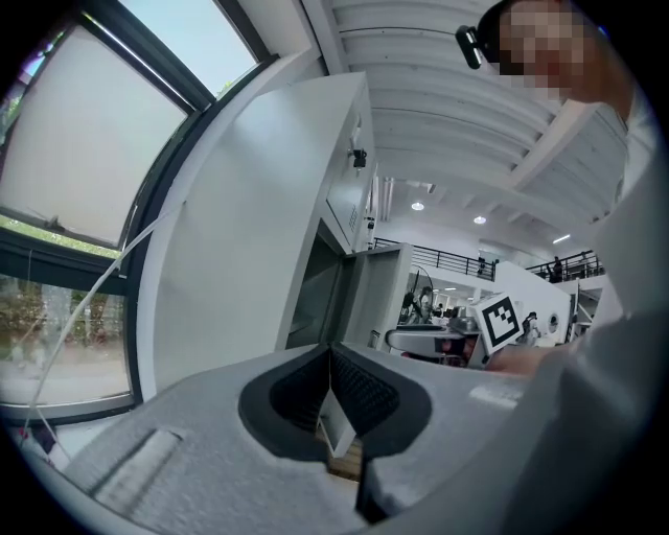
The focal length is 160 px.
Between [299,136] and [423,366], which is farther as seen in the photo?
[299,136]

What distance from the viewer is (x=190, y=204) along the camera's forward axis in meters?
0.312

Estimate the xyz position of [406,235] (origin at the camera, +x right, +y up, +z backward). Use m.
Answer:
(2.903, 1.178, -5.907)

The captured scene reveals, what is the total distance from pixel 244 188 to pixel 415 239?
256.31 inches

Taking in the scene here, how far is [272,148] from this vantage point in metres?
0.259

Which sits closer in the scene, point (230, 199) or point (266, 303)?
point (266, 303)

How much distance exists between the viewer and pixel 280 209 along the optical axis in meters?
0.219

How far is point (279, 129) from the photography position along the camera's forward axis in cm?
27.1

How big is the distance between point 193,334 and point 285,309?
0.221 metres

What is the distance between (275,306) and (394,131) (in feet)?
6.432

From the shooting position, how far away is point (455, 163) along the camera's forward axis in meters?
1.286

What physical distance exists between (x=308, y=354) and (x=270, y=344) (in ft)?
0.410

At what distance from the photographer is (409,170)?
4.874 feet

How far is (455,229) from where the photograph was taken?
5175mm

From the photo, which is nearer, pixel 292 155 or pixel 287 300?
pixel 287 300

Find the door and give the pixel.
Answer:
(382, 293)

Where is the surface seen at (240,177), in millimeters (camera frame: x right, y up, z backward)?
(-185, 177, -266)

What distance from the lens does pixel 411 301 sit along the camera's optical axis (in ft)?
5.564
